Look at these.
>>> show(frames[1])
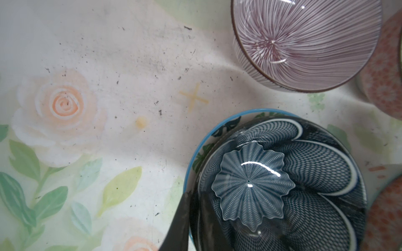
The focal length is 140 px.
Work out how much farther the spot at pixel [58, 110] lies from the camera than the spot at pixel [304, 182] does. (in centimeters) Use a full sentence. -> The distance from the camera to the spot at pixel [58, 110] exceeds that to the spot at pixel [304, 182] by 3.5 cm.
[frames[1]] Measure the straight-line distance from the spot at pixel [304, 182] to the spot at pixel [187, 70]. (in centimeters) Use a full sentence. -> The vector from the spot at pixel [304, 182] to the spot at pixel [187, 70] has a length of 14.7 cm.
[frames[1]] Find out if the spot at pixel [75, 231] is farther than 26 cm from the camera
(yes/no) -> No.
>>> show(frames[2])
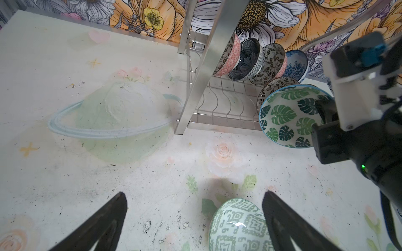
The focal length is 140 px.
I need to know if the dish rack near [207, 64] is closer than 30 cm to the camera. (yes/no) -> Yes.
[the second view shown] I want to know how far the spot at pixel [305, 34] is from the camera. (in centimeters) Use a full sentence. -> The distance from the camera to the spot at pixel [305, 34] is 49.3 cm.
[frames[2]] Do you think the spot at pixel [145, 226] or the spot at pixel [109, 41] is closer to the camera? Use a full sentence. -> Of the two, the spot at pixel [145, 226] and the spot at pixel [109, 41], the one nearest the camera is the spot at pixel [145, 226].
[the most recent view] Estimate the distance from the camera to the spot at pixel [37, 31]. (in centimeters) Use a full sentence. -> The depth of the spot at pixel [37, 31] is 35.1 cm.
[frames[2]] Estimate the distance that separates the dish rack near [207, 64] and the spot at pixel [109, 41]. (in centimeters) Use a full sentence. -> The distance separating the dish rack near [207, 64] and the spot at pixel [109, 41] is roughly 37.7 cm.
